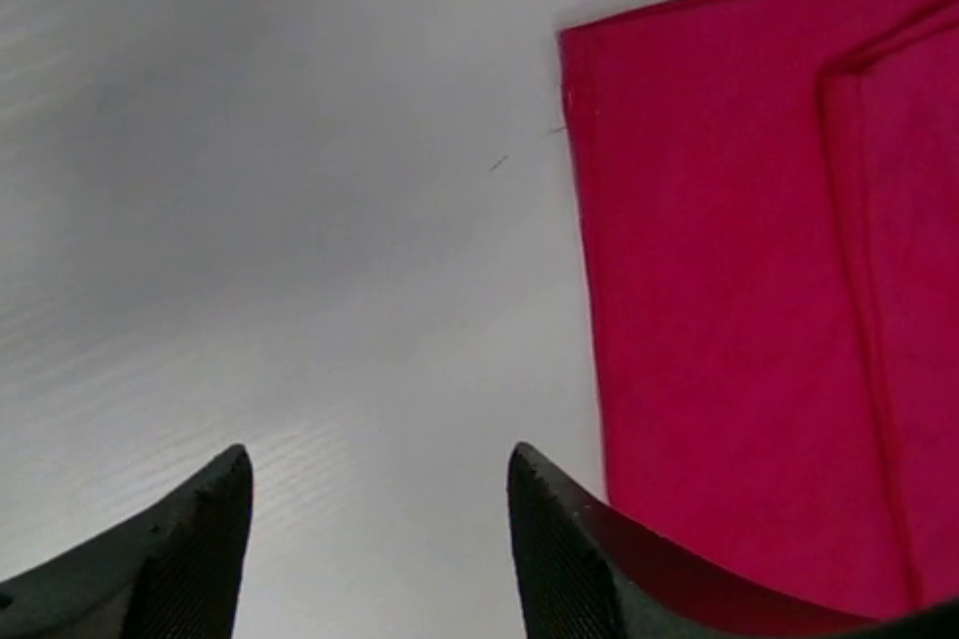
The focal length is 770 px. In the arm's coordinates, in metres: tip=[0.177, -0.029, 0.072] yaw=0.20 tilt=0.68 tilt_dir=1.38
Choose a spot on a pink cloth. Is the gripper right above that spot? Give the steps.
Pink cloth: pixel (791, 136)
Going straight down, the gripper lands at: (309, 378)
Gap right in the picture ~ 0.150 m
Gap up in the picture ~ 0.064 m
Picture right, in the arm's axes = (cos(yaw), sin(yaw)) = (cos(0.20), sin(0.20)) = (0.980, 0.199)
Picture up, in the arm's axes = (-sin(yaw), cos(yaw)) = (-0.199, 0.980)
Move = gap right * picture right + gap up * picture up = 0.150 * (0.980, 0.199) + 0.064 * (-0.199, 0.980) = (0.134, 0.093) m
Target = tip + move = (0.177, -0.029) + (0.134, 0.093) = (0.311, 0.064) m
Distance to move = sqrt(0.134**2 + 0.093**2) = 0.163 m
Lined up (within 0.02 m)? 0.163 >= 0.02, so no
